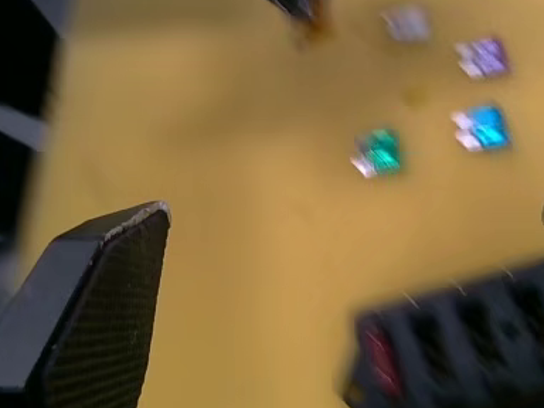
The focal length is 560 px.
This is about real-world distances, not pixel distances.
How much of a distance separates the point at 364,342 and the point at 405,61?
0.138 m

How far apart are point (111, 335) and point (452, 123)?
190mm

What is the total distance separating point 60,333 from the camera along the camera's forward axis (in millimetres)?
64

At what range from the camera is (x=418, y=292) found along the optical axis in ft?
0.655

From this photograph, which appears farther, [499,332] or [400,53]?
[400,53]

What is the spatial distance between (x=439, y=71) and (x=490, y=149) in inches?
1.80

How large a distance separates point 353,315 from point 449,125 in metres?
0.091

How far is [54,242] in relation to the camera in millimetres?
77

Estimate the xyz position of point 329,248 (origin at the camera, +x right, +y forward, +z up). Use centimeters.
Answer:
(2.2, 21.6, -1.7)

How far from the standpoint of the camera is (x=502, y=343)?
0.520 feet

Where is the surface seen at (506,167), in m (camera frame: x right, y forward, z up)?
(0.094, 0.217, 0.014)

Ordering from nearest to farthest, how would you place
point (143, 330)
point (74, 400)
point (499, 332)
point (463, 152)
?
point (74, 400)
point (143, 330)
point (499, 332)
point (463, 152)

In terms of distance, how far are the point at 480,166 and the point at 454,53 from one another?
0.061 m

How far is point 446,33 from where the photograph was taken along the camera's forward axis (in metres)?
0.254

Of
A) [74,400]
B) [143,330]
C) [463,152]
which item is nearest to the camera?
[74,400]

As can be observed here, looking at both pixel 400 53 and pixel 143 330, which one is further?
pixel 400 53

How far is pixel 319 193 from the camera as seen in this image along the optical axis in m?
0.228

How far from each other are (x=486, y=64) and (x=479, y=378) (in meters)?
0.143

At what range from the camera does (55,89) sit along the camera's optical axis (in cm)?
29.5

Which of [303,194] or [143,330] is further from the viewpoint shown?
[303,194]

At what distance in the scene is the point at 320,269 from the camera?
0.697 feet

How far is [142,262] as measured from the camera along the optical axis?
0.091 metres

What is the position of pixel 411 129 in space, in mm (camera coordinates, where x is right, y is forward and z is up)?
(59, 233, 32)
